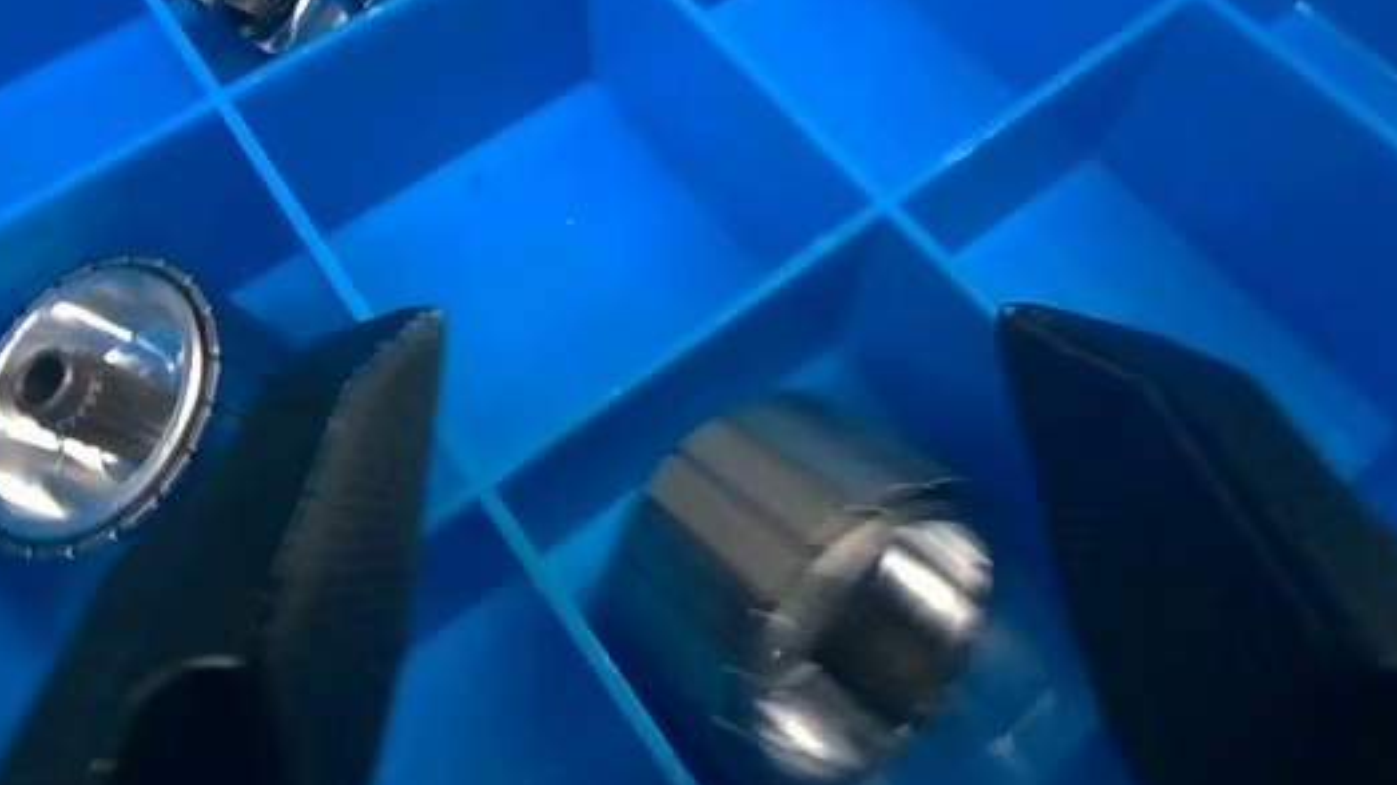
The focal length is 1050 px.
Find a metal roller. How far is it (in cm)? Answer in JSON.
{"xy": [797, 599], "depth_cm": 9.9}
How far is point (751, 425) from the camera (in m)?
0.111
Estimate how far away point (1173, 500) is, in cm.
7.1
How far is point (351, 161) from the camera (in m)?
0.141
